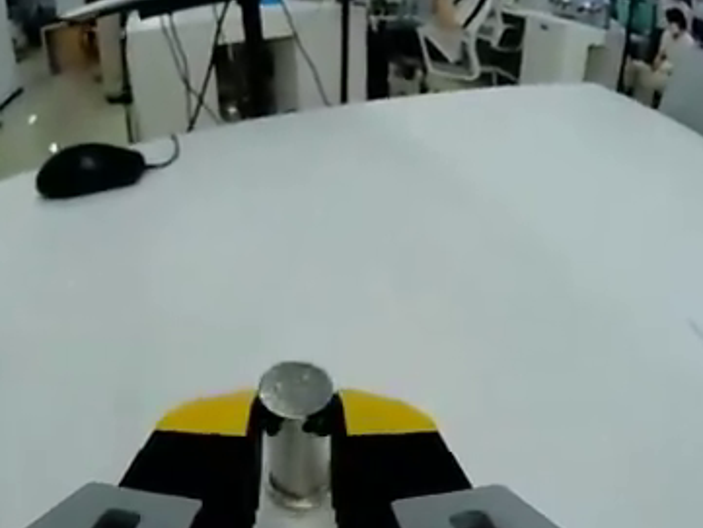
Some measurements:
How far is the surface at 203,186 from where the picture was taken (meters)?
Around 0.325 meters.
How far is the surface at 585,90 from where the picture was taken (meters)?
Around 0.692 meters.
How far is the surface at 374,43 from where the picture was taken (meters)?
Around 1.969 meters.
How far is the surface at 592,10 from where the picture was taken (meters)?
Around 3.151 meters.
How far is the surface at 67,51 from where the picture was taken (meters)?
Around 3.426 meters.
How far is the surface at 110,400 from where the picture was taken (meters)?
Around 0.165 meters.
